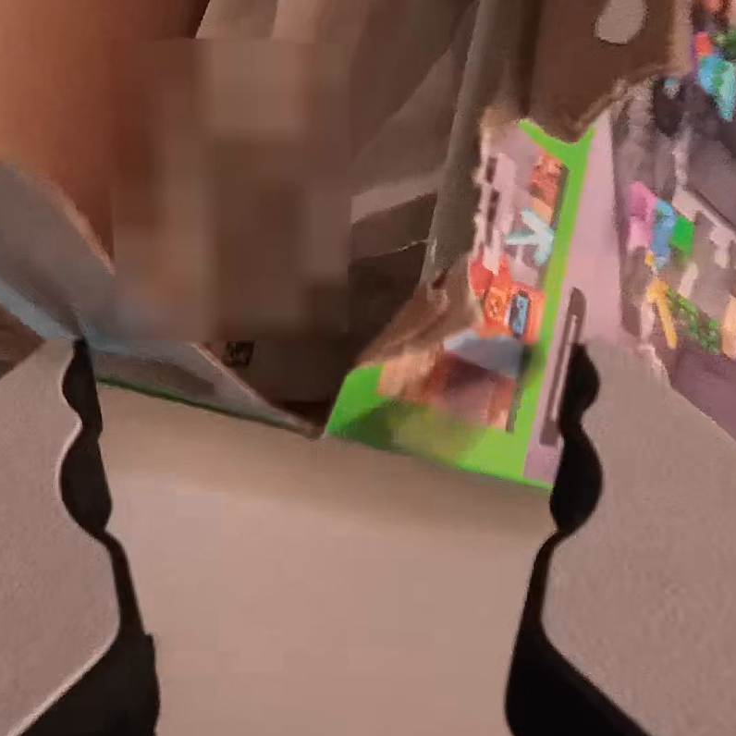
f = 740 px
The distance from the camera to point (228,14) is seven inches.
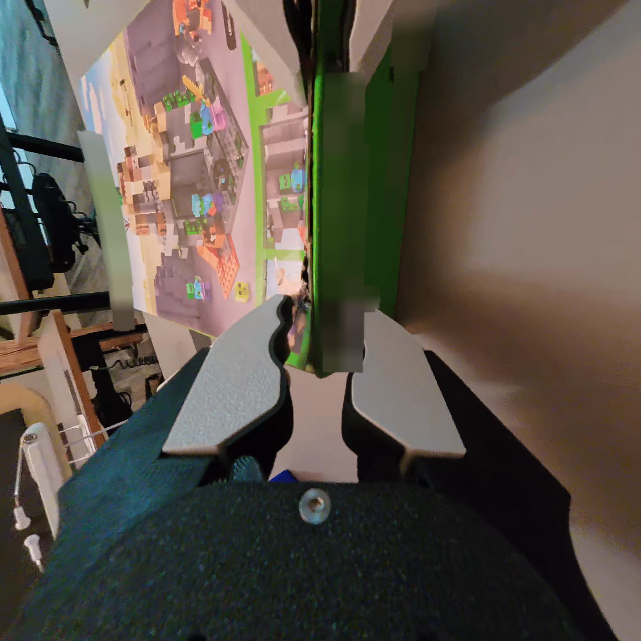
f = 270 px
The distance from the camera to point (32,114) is one hundred twenty-two inches.
